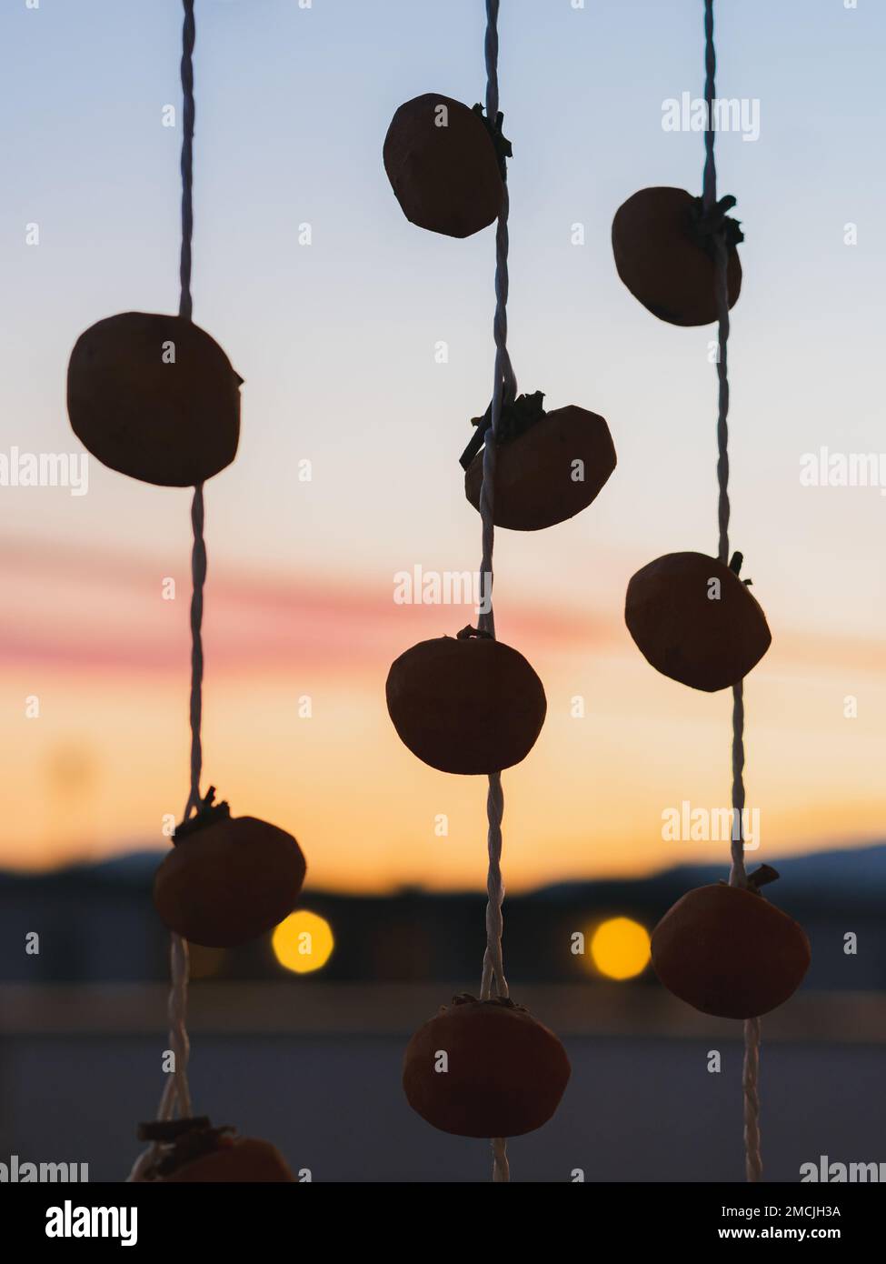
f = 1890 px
Now find how far pixel (674,213) is from the silhouetted fruit @ (154,398).
Answer:
~0.235 meters
What's the depth of the silhouetted fruit @ (154,398) in this frame?
Answer:
~0.646 meters
So is pixel (500,684) further from the camera than 1 meter, would you say? True or false?
Answer:
false
How far away from the viewer does pixel (443,695) sit?
Answer:
~0.674 meters
Where along the depth axis is pixel (510,492), counting from the camera?
Answer:
~0.701 meters
Please report the distance between the lens and pixel (674,213).
Answer:
~0.751 meters
Estimate, in the real 3D scene, the distance from pixel (500,684) to pixel (510,492).
Answer:
~0.075 meters
